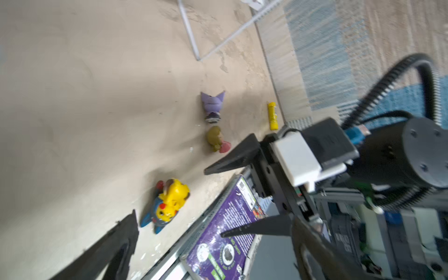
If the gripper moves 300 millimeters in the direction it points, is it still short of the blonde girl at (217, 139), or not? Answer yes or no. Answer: no
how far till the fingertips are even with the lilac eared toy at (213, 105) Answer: about 24.6 centimeters
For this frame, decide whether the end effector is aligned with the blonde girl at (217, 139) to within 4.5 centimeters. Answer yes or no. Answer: no
